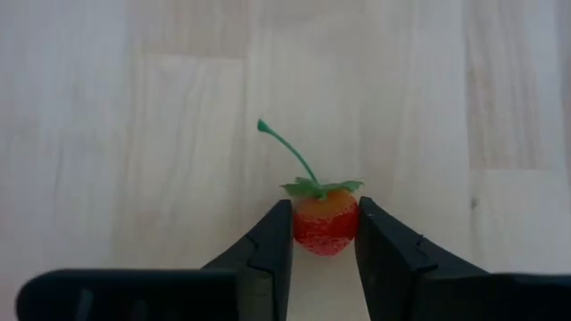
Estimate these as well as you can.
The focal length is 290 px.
Input: Find the depth of the small strawberry at (326,222). Tell me briefly.
Output: Somewhere near 9.0 cm.
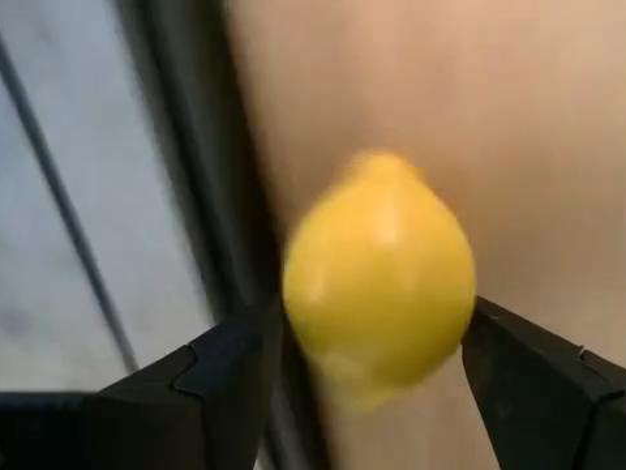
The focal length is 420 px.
Input: Find the depth of the yellow toy lemon at (380,282). Tell me briefly.
Output: Somewhere near 7.9 cm.
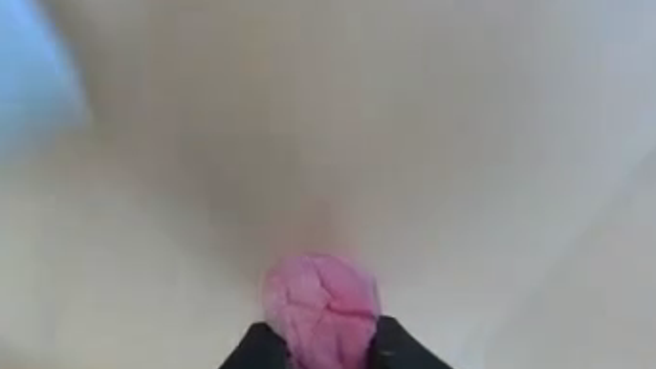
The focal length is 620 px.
Input: Find the depth of the pink berry at (320,333). Tell me briefly.
Output: Somewhere near 9.4 cm.
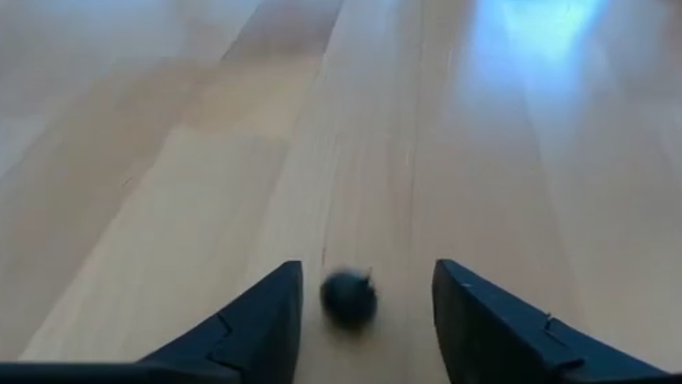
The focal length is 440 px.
Input: Find the depth of the tiny dark berry at (350,298). Tell me briefly.
Output: Somewhere near 10.9 cm.
